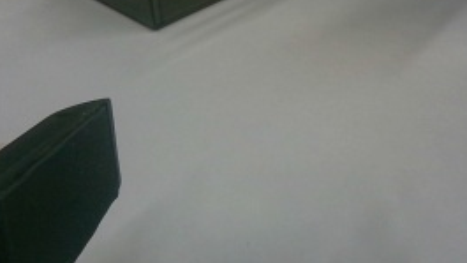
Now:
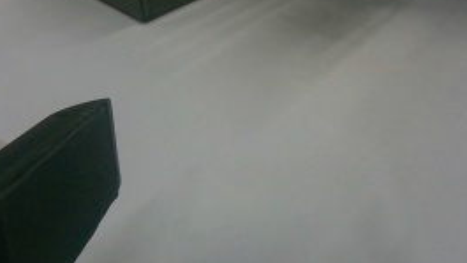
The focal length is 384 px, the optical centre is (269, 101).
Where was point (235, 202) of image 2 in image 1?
[245, 208]
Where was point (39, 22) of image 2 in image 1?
[52, 29]
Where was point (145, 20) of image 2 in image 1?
[156, 27]
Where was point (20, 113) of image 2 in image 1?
[34, 120]
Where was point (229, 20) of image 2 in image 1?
[239, 27]
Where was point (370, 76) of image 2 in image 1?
[380, 83]
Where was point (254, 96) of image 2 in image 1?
[264, 102]
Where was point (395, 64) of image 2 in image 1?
[404, 70]
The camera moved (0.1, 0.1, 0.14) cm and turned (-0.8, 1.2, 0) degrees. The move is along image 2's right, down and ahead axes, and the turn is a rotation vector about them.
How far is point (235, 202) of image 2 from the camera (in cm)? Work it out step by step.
Match in image 1: (245, 208)
Lens distortion: small
Corrected for the turn = (245, 208) rotated by (0.8, -1.2, 0) degrees = (237, 202)
Disparity in x = 237 - 235 = 2 px, too small to triangulate
Depth by eye ≈ 17.8 cm
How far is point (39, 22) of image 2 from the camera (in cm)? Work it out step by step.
Match in image 1: (52, 29)
Lens distortion: small
Corrected for the turn = (52, 29) rotated by (0.8, -1.2, 0) degrees = (41, 23)
Disparity in x = 41 - 39 = 2 px, too small to triangulate
Depth by eye ≈ 28.6 cm
